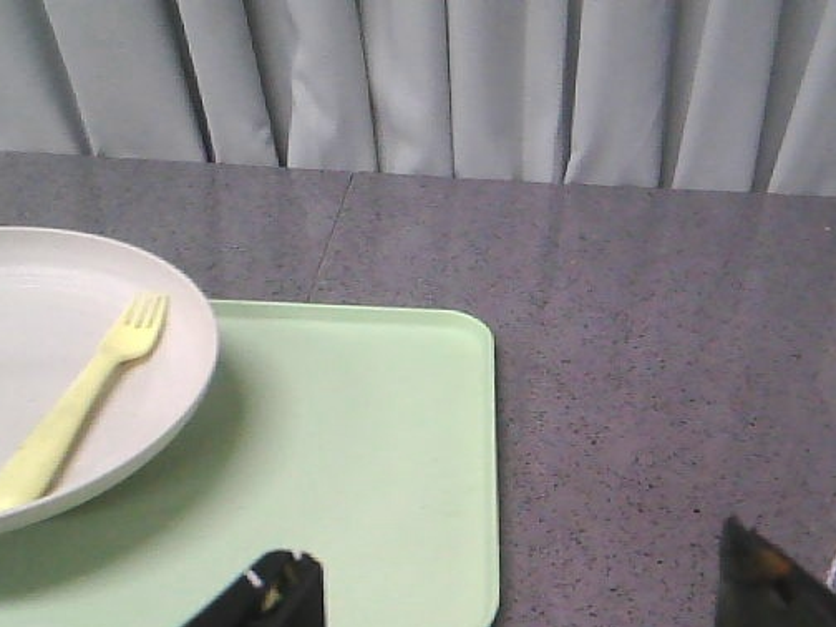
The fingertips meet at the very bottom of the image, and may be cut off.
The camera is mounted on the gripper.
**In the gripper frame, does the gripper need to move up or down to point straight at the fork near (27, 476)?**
down

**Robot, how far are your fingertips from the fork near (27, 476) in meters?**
0.364

